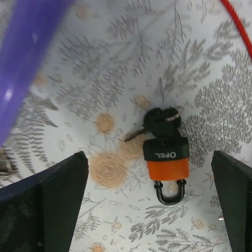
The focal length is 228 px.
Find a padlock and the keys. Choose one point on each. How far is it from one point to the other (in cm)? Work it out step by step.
Padlock: pixel (166, 162), depth: about 22.4 cm
Keys: pixel (160, 119), depth: about 21.8 cm
Gap in the image plane: about 4.1 cm
Depth gap = 22.4 - 21.8 = 0.6 cm
Total distance = sqrt(gap in the image plane^2 + depth gap^2) = sqrt(4.1^2 + 0.6^2) = 4.1 cm
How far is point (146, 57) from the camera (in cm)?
21.7
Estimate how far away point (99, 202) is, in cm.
27.0
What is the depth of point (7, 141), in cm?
24.6
